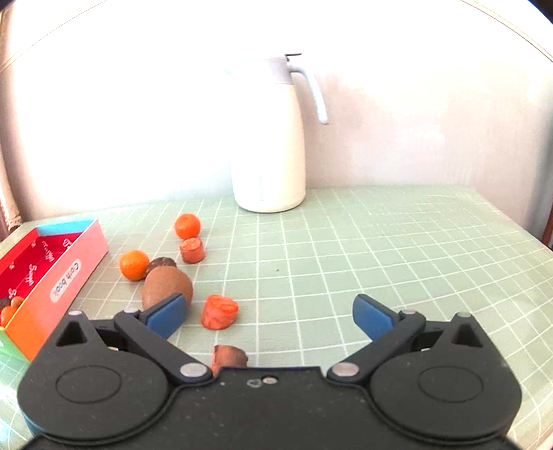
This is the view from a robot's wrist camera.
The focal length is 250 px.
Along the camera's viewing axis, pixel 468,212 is 39.9 cm out.
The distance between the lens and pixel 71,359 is 4.8 cm.
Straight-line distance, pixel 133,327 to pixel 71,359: 2.6 cm.
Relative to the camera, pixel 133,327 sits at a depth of 7.3 cm.
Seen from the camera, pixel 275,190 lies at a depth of 41.0 cm.
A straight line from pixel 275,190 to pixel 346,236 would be 13.6 cm long.
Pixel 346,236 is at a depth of 35.6 cm.
